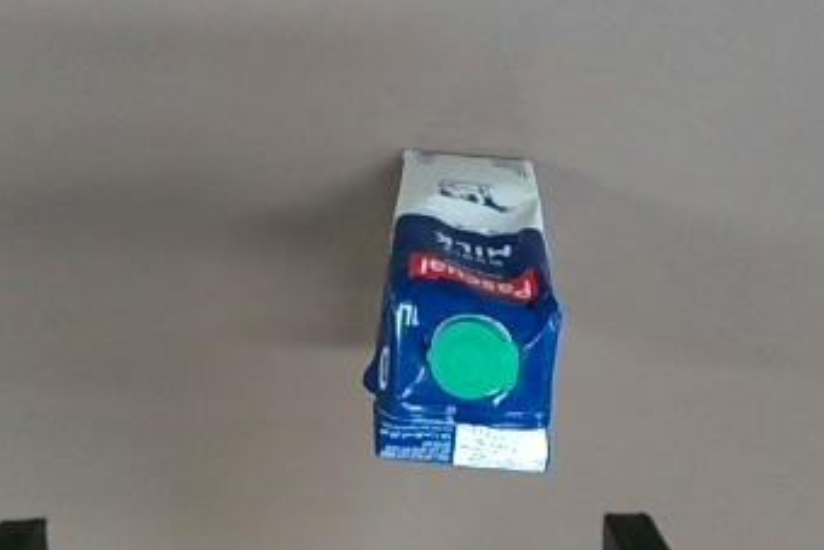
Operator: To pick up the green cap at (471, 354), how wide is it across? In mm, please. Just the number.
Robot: 33
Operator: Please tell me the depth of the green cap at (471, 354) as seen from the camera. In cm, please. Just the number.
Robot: 36.4
